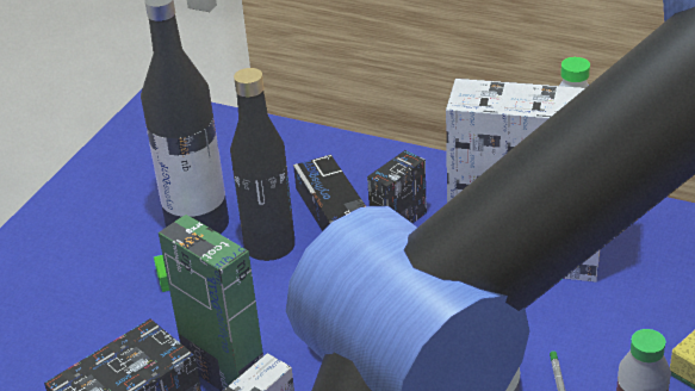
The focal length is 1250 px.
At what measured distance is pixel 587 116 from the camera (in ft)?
2.054

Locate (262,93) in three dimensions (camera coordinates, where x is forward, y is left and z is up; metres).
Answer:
(1.326, 0.089, 0.108)

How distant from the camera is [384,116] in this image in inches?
78.75

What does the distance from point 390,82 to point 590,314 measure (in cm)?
71.7

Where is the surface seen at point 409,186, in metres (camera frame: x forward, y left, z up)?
(1.434, -0.071, 0.010)

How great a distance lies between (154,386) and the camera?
1206 mm

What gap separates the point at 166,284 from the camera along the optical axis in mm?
1396

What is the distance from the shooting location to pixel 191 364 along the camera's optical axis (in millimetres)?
1230

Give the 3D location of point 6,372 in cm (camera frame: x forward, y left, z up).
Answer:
(131.7, 35.9, -18.6)

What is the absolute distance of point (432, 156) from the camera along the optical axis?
5.168 feet

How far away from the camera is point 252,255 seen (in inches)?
56.65

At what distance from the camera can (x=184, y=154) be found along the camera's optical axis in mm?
1390

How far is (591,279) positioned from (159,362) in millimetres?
481

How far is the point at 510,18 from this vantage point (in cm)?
179.5
